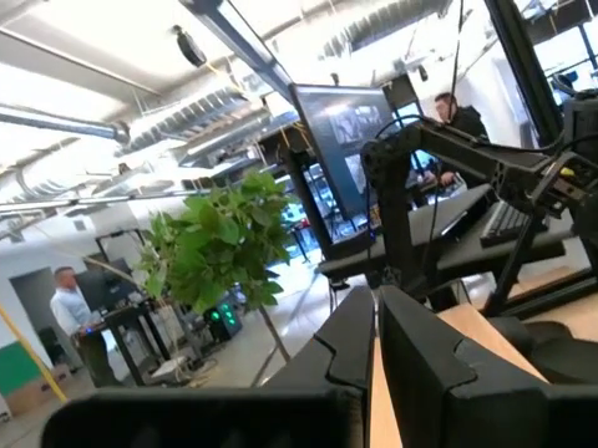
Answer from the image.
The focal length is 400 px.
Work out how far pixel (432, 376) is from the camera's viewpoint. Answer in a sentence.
From the lens, pixel (432, 376) is about 6.2cm away.
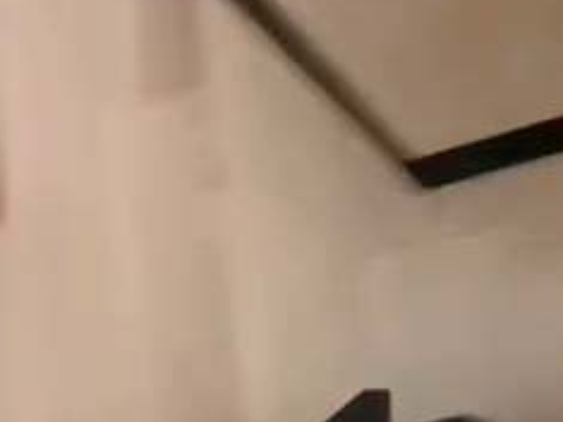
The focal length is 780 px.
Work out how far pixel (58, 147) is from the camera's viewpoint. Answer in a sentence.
From the lens, pixel (58, 147) is about 31.2cm away.
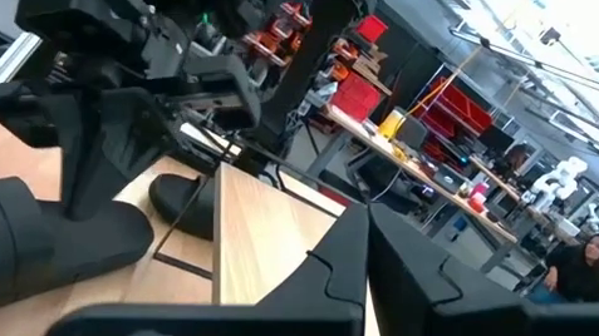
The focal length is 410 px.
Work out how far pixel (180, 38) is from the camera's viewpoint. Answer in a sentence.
From the lens, pixel (180, 38) is about 30.2cm away.
